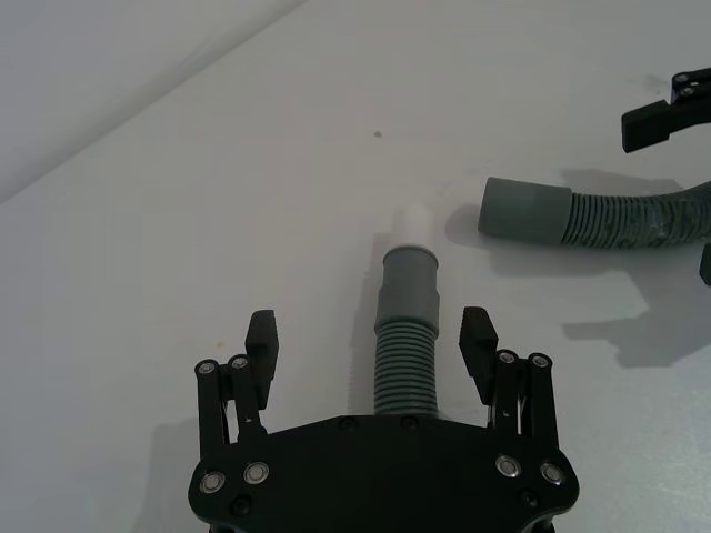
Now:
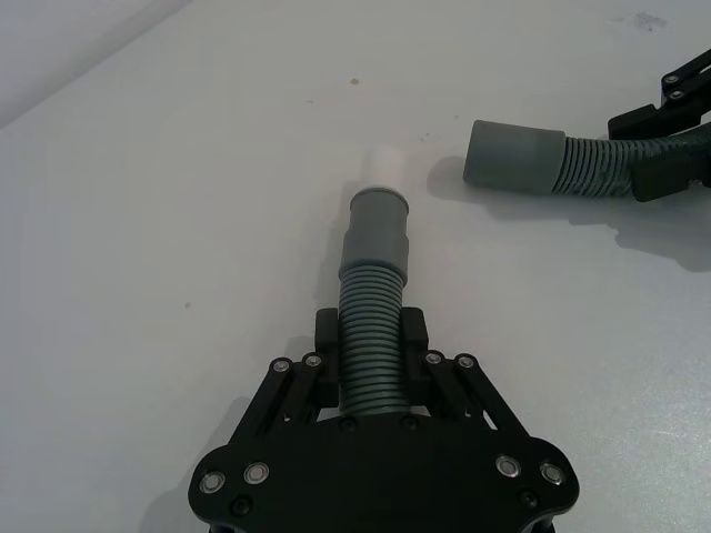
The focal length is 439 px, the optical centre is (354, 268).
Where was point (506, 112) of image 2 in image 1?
[522, 164]
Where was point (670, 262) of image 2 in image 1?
[676, 319]
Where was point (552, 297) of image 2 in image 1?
[560, 348]
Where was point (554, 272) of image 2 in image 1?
[563, 324]
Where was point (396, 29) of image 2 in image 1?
[420, 79]
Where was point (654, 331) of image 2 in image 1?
[658, 387]
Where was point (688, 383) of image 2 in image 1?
[690, 441]
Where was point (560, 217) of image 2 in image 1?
[570, 270]
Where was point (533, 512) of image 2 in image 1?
on the gripper
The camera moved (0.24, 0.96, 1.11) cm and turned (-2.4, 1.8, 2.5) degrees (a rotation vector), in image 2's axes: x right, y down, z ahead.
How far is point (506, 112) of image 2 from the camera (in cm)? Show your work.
In image 1: (522, 164)
Lens distortion: small
With the camera's turn undone = (522, 164) rotated by (2.4, -1.8, -2.5) degrees = (503, 139)
Shift in y = 139 − 112 = 27 px
Pixels from centre = 139 − 268 = -129 px
Depth = (focal length × move down − pixels from centre × move ahead) / shift = (439 × 0.96 − (-129) × 1.11) / 27 = (421.44 − (-143.19)) / 27 = 564.63 / 27 = 20.9 cm
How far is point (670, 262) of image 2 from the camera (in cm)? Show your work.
In image 1: (676, 319)
Lens distortion: small
With the camera's turn undone = (676, 319) rotated by (2.4, -1.8, -2.5) degrees = (656, 286)
Shift in y = 286 − 262 = 24 px
Pixels from centre = 286 − 268 = 18 px
Depth = (focal length × move down − pixels from centre × move ahead) / shift = (439 × 0.96 − 18 × 1.11) / 24 = (421.44 − 19.98) / 24 = 401.46 / 24 = 16.7 cm
